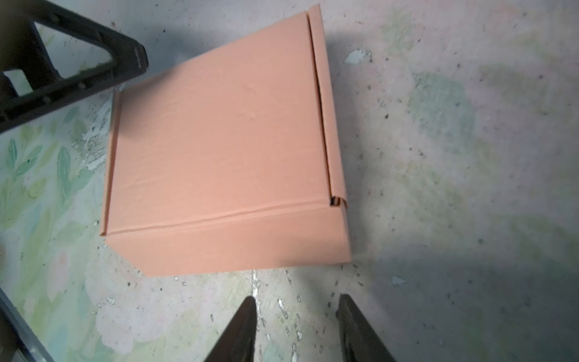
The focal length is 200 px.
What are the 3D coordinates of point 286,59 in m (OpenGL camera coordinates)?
(-0.004, 0.065, -0.109)

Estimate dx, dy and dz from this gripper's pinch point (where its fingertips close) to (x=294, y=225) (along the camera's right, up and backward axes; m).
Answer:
(0.001, 0.034, -0.004)

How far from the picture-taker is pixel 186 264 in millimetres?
135

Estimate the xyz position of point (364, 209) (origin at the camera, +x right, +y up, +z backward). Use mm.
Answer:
(42, -11, -124)

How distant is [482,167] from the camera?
0.360 feet

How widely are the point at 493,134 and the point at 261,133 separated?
0.125m

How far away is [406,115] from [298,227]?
0.093 m

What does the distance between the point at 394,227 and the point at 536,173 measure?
0.072m

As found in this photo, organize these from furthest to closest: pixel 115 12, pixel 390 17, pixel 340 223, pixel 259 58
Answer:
1. pixel 115 12
2. pixel 390 17
3. pixel 259 58
4. pixel 340 223

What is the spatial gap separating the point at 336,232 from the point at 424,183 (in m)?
0.060

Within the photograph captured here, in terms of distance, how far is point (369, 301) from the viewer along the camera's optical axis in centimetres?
11.5

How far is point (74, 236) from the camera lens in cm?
20.3

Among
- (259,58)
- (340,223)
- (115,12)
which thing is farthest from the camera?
(115,12)

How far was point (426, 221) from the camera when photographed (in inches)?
4.45

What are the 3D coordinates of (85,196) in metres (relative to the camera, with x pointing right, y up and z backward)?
(-0.213, -0.007, -0.208)

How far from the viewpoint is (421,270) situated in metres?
0.110

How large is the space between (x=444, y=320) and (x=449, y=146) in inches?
3.42

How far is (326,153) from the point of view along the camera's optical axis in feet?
0.308

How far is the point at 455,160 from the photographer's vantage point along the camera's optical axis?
0.374 ft

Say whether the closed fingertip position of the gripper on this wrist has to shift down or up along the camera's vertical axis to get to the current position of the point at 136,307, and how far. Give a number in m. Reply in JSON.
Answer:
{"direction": "down", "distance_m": 0.039}

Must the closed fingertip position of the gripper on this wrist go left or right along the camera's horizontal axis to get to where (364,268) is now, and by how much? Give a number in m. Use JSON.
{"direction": "right", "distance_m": 0.042}

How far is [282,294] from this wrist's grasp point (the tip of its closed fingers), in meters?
0.038

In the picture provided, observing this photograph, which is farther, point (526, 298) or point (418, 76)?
point (418, 76)

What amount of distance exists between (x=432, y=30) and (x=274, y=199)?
143mm

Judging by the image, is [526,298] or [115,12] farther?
[115,12]

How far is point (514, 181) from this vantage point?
0.343 ft

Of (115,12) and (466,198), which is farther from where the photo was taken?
(115,12)
